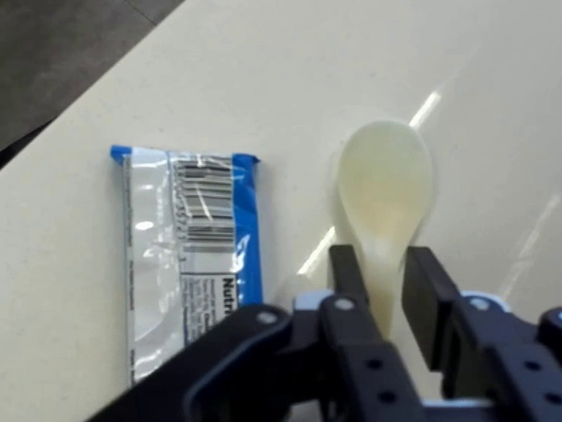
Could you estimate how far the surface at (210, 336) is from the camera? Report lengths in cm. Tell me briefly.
Around 11.2cm.
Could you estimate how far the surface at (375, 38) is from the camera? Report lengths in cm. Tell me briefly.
Around 22.6cm.
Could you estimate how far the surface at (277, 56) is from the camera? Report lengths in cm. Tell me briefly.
Around 21.2cm.
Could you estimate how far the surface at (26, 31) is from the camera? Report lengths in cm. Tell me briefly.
Around 110.7cm.
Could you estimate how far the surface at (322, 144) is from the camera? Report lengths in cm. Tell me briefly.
Around 20.6cm.
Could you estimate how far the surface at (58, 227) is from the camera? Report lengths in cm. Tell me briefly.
Around 17.4cm.
